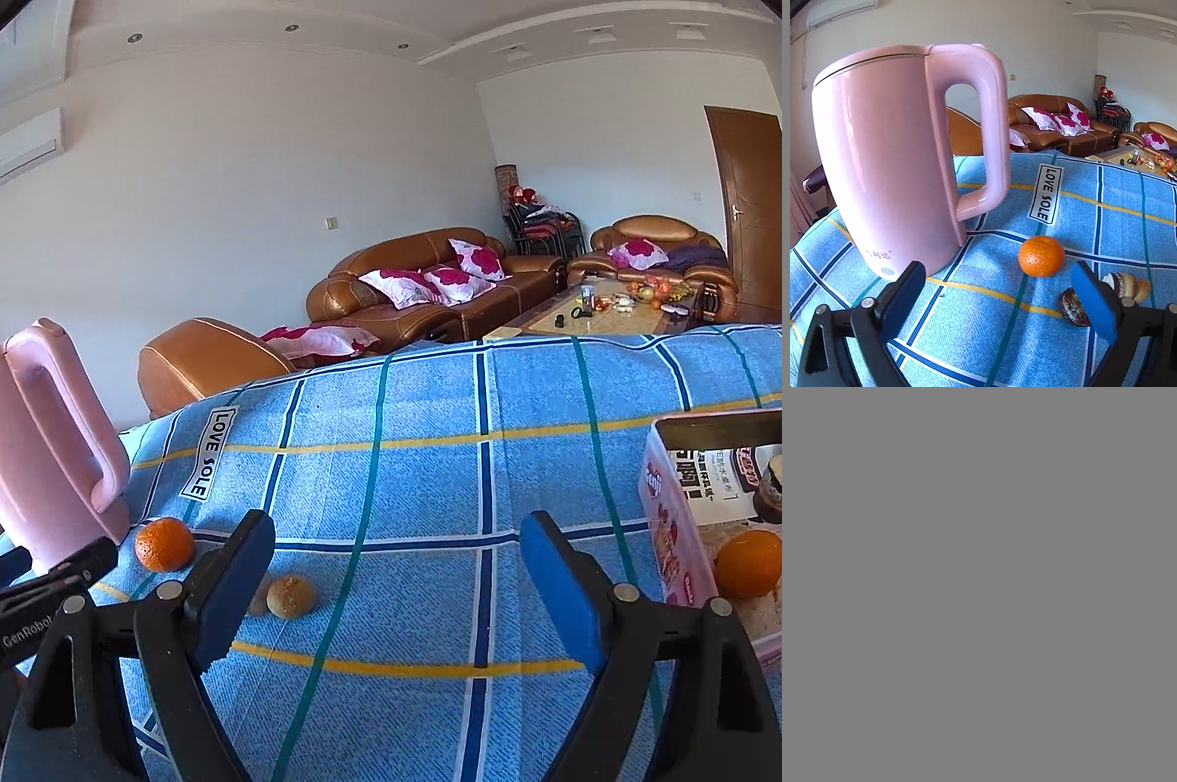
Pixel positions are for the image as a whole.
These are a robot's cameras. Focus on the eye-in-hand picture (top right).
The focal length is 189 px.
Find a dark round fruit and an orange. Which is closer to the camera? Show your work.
Dark round fruit: at (1069, 308), depth ≈ 13.5 cm
Orange: at (1041, 255), depth ≈ 16.7 cm
Depths: 13.5 < 16.7
Answer: dark round fruit
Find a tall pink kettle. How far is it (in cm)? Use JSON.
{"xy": [895, 160], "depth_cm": 12.0}
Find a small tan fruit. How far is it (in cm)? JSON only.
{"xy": [1144, 291], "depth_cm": 13.5}
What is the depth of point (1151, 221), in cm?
21.3
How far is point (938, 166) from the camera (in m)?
0.155
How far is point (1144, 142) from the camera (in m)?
2.282
